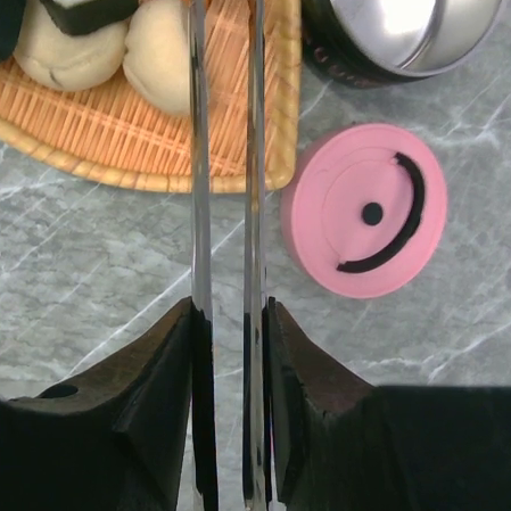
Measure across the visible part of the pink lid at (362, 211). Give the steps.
True span ≈ 12.0 cm
Endpoints: (325, 287), (404, 130)
Span in pixels = √((404 - 325)² + (287 - 130)²) = 176 px
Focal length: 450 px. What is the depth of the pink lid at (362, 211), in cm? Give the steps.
Distance from the camera = focal length × true span / span in pixels = 450 × 12.0 / 176 = 30.7 cm
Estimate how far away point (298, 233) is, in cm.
29.7
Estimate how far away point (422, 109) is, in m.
0.326
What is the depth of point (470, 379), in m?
0.394
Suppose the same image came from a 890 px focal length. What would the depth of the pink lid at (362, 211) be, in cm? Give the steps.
Distance from the camera = focal length × true span / span in pixels = 890 × 12.0 / 176 = 60.7 cm
